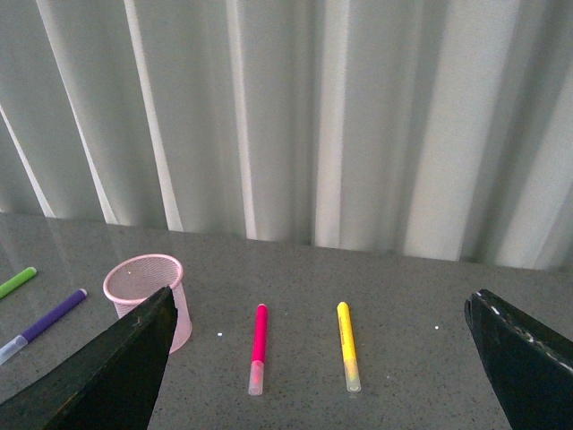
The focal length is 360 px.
My fingers reach the pink pen at (260, 342) once I move 4 centimetres left, 29 centimetres down and 23 centimetres forward.
My fingers reach the yellow marker at (346, 339) once I move 7 centimetres right, 29 centimetres down and 24 centimetres forward.
To center on the pink cup at (134, 279), the arm must translate left.
